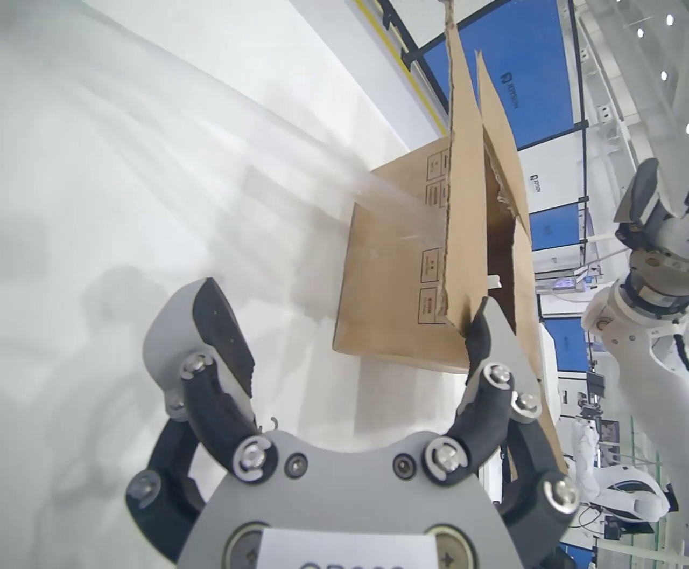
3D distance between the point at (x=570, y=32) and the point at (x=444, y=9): 0.969 meters
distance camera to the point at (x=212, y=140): 0.211 meters
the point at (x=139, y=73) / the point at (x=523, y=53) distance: 2.785 meters
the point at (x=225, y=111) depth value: 0.221 meters
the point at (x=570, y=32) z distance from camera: 1.638 meters
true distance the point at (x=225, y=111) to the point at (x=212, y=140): 0.034 meters
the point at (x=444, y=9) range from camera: 1.659 meters
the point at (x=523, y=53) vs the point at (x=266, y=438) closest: the point at (x=266, y=438)
